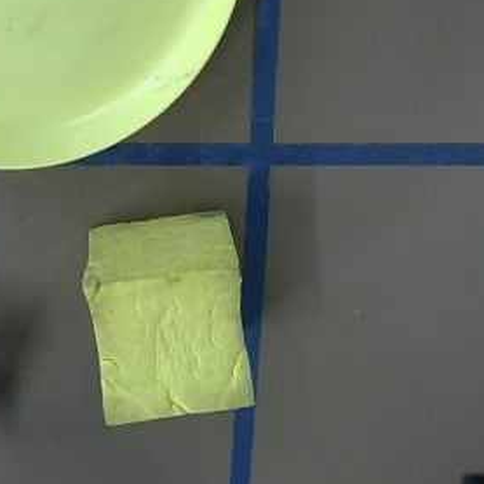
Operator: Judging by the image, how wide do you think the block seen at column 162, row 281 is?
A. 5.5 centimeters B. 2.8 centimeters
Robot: A
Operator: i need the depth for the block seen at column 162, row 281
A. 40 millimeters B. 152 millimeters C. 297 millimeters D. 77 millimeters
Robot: C
